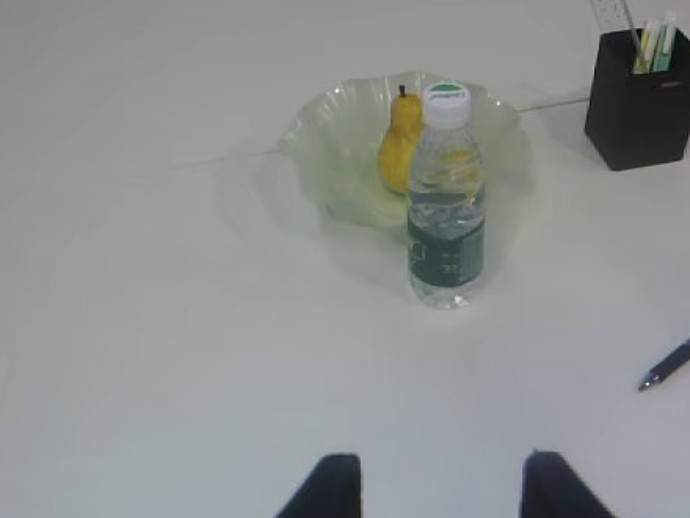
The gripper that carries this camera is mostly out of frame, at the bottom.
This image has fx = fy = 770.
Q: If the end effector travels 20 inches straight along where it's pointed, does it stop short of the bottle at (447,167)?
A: nope
